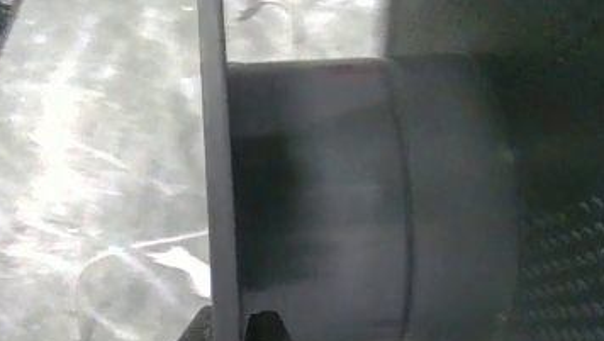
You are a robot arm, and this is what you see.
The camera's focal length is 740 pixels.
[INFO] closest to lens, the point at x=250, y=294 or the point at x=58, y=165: the point at x=250, y=294
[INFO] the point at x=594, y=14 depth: 13.0 cm
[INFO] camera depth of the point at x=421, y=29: 21.0 cm
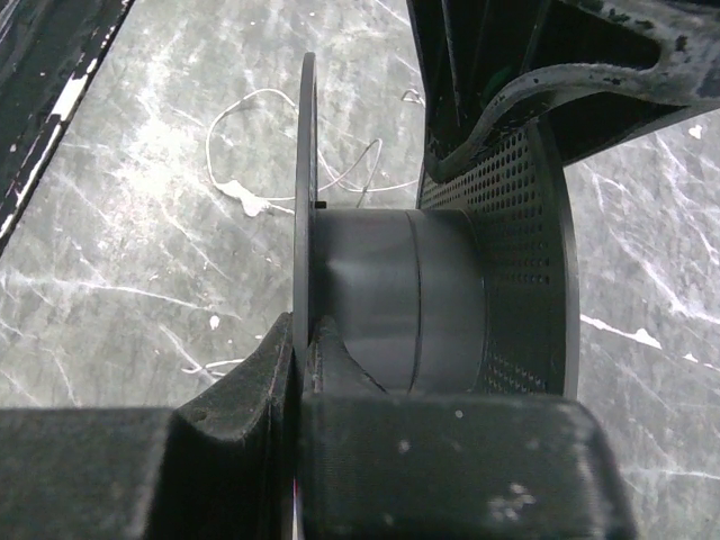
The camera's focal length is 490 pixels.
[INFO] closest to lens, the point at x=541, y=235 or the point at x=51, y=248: the point at x=541, y=235
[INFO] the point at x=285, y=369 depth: 9.9 cm
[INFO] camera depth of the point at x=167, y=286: 29.6 cm
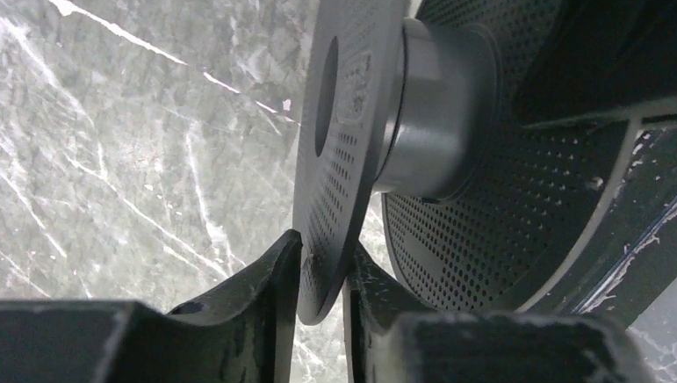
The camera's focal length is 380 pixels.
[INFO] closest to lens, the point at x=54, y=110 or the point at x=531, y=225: the point at x=531, y=225
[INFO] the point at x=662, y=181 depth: 31.1 cm
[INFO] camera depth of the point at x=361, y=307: 8.1 cm
